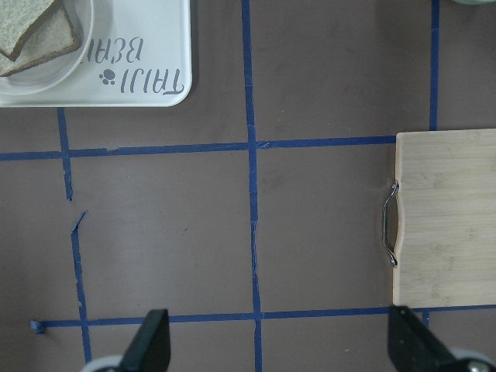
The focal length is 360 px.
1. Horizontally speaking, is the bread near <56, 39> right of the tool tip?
no
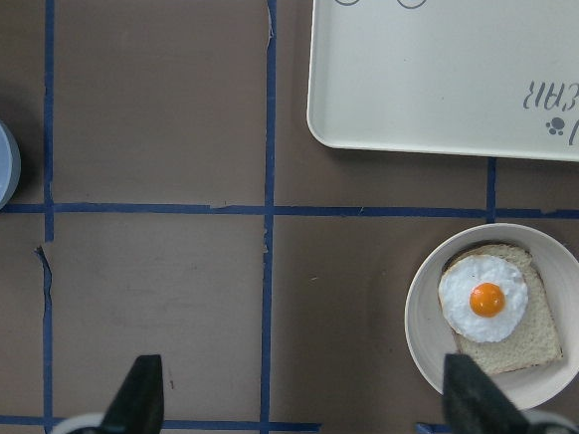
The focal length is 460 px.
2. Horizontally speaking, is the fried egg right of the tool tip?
yes
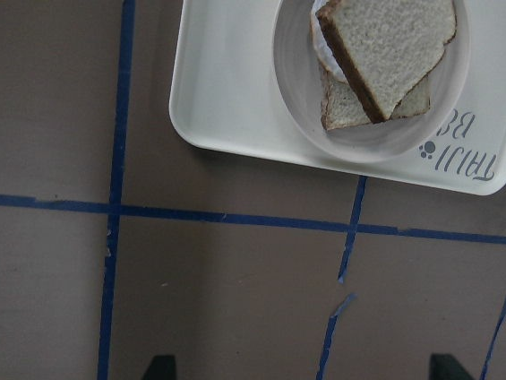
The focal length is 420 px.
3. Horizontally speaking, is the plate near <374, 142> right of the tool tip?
yes
